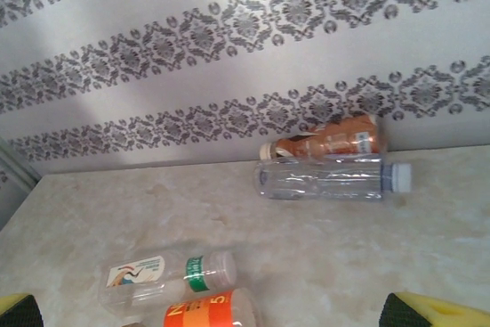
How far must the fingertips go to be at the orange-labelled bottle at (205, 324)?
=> Distance is 25.7 cm.
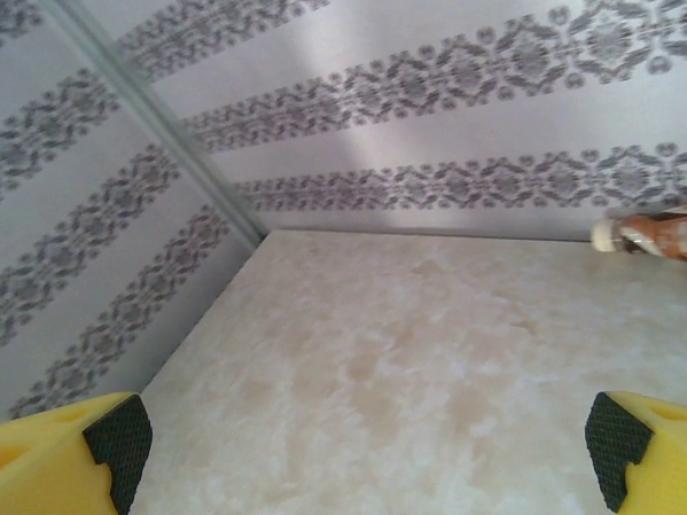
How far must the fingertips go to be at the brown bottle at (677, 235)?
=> Distance is 38.6 cm.
